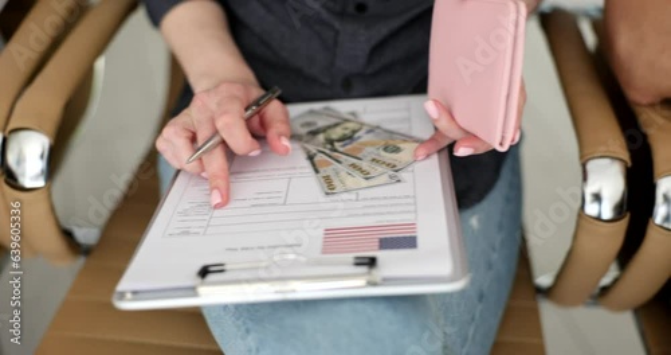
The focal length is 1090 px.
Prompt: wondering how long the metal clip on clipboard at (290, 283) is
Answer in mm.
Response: 119 mm

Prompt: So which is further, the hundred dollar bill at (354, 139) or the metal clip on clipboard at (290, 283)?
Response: the hundred dollar bill

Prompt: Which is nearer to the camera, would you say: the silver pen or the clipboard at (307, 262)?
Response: the clipboard

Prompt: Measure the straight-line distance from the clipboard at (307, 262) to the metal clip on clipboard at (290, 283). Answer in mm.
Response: 26 mm

